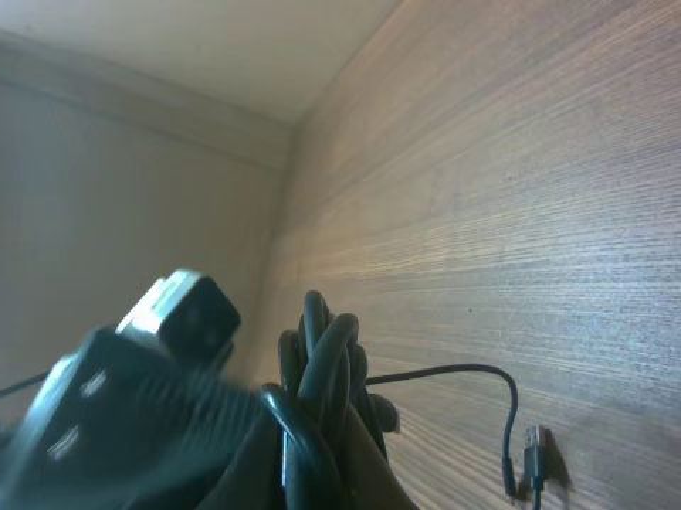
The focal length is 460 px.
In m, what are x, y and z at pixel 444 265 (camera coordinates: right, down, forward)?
(0.087, 0.009, 0.394)

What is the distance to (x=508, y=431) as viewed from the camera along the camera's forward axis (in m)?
0.291

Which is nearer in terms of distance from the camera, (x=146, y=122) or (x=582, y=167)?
(x=582, y=167)

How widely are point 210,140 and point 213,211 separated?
15.4 cm

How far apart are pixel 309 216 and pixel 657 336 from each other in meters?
0.599

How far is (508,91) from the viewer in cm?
37.1

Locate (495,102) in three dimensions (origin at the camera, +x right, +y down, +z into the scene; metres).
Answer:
(0.126, -0.125, 0.383)

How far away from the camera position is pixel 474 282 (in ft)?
1.162

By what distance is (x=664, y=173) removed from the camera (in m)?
0.240

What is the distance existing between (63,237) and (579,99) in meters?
0.907

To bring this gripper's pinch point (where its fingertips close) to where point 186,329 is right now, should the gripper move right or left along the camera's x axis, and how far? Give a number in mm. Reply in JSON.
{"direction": "left", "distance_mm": 69}

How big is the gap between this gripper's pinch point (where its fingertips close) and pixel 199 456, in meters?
0.054

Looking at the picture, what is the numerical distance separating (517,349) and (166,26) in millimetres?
770

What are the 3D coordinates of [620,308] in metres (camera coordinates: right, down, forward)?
(0.144, 0.028, 0.245)

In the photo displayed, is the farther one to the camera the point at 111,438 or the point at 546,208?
the point at 546,208

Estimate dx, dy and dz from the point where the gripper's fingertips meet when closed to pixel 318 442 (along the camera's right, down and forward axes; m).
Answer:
(0.002, -0.005, -0.022)

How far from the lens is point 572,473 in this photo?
24.7 centimetres

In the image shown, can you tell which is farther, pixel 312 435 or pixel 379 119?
pixel 379 119

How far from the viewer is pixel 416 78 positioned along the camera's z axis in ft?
1.728

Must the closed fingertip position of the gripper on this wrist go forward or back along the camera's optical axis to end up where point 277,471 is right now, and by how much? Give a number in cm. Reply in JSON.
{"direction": "back", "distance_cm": 3.0}

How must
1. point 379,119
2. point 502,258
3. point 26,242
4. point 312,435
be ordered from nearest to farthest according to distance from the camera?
point 312,435, point 502,258, point 379,119, point 26,242

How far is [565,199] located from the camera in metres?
0.294

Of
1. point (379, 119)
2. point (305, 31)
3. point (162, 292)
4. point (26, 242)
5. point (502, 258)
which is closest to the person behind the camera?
point (162, 292)

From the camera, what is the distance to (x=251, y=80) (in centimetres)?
87.8

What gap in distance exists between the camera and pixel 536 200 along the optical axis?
316mm

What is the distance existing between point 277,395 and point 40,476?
0.096m

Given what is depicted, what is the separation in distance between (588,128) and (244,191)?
788 mm
